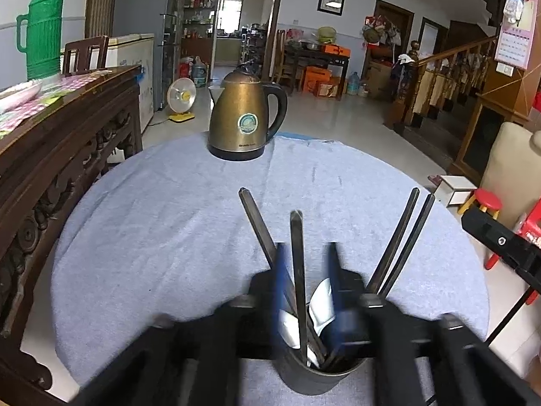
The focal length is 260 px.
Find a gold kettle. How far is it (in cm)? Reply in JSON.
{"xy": [240, 133], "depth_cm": 59.5}
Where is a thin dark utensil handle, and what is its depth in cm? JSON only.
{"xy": [428, 203], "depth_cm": 19.1}
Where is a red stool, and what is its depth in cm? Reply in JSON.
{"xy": [488, 200], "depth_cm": 152.0}
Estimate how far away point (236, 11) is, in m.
3.744
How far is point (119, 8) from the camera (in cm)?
172.6
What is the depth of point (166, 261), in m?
0.330
